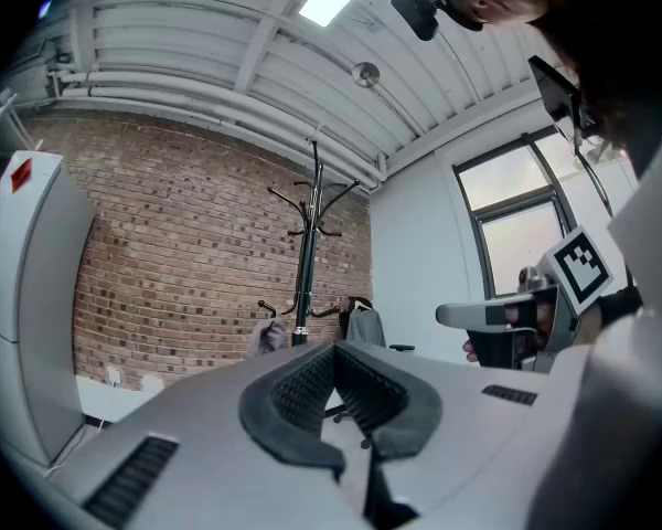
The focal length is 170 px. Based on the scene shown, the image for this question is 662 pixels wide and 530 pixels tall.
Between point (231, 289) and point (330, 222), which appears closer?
point (231, 289)

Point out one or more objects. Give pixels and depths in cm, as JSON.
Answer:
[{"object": "stand", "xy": [302, 269], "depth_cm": 56.9}]

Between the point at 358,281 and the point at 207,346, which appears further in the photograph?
the point at 358,281

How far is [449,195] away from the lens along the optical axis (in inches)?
54.91

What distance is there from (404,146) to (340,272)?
180.5 cm

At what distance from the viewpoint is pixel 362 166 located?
1.643 meters

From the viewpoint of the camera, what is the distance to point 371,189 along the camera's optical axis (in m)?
2.093

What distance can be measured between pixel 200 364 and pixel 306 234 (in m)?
1.140

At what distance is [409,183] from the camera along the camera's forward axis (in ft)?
5.927

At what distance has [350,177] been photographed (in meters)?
1.885

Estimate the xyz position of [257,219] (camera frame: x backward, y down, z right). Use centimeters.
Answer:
(-130.0, -38.2, -61.3)

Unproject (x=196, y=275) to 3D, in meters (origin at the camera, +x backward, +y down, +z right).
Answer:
(-0.962, 0.074, -0.915)

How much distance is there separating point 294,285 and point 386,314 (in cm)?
105.6

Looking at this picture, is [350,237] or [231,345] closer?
[231,345]

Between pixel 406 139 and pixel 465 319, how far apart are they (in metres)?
2.361

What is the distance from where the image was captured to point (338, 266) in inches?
68.36

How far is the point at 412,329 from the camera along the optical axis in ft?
4.832

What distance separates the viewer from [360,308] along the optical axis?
150.1cm
